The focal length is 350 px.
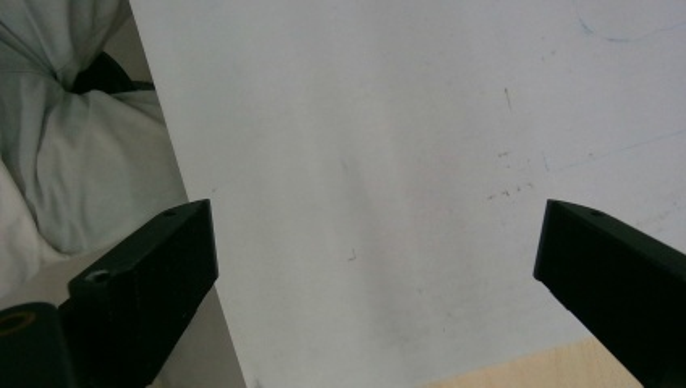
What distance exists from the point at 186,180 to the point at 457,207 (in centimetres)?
19.1

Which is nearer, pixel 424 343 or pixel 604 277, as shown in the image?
pixel 604 277

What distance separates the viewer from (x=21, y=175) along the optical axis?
0.351 meters

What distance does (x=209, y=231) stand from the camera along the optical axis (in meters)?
0.093

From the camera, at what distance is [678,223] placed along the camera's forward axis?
0.244 metres

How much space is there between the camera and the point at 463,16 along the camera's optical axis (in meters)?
0.244

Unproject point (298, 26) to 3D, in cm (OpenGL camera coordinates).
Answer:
(-3.1, 11.7, -24.5)

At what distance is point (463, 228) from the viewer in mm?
246

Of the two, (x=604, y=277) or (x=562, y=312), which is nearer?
(x=604, y=277)

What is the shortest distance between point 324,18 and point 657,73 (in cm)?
23.5

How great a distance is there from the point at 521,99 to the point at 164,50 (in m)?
0.253

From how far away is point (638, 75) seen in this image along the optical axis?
0.243 m

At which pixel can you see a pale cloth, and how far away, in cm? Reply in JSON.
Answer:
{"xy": [73, 146], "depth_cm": 36.1}

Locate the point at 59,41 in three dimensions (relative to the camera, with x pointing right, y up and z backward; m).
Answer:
(-0.318, 0.171, -0.392)

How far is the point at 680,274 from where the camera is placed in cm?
6.1

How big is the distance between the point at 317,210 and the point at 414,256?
7.5 centimetres

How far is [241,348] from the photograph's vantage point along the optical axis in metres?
0.248

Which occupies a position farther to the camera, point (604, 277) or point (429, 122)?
point (429, 122)
